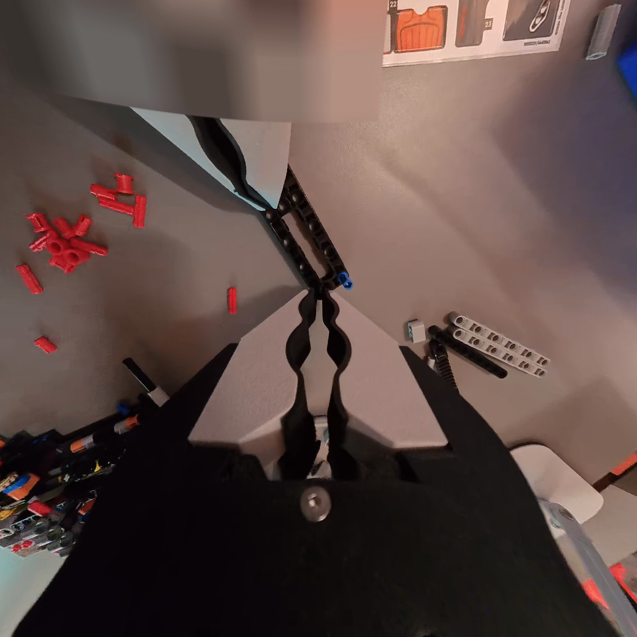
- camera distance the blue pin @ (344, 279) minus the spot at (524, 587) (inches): 4.4
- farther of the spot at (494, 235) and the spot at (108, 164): spot at (494, 235)
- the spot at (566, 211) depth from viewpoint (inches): 6.2
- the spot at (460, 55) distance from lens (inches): 4.9
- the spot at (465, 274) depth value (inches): 6.6
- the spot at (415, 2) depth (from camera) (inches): 4.5
